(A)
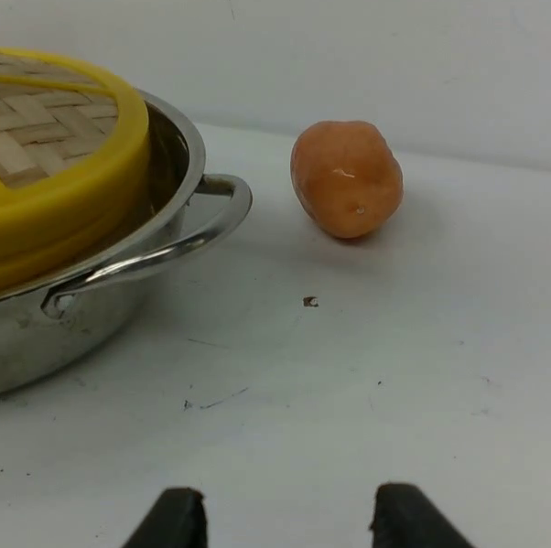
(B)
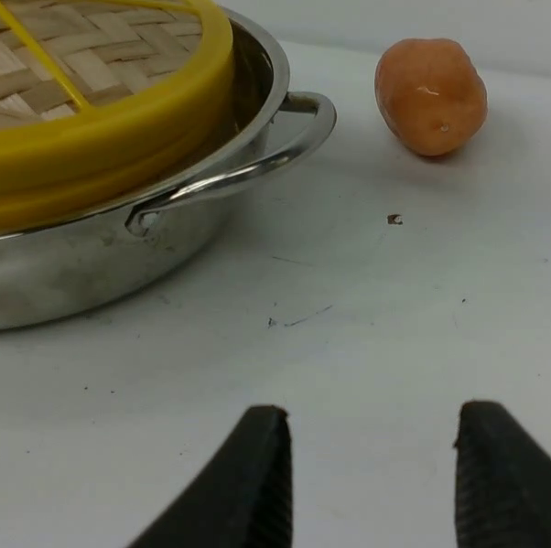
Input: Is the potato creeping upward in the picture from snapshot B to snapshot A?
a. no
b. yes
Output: a
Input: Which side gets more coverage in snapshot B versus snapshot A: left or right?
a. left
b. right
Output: a
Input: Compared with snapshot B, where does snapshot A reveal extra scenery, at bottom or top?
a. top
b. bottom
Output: a
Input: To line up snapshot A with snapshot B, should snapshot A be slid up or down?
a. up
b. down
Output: a
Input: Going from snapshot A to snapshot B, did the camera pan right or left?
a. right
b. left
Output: b
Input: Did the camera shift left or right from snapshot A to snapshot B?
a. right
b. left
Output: b
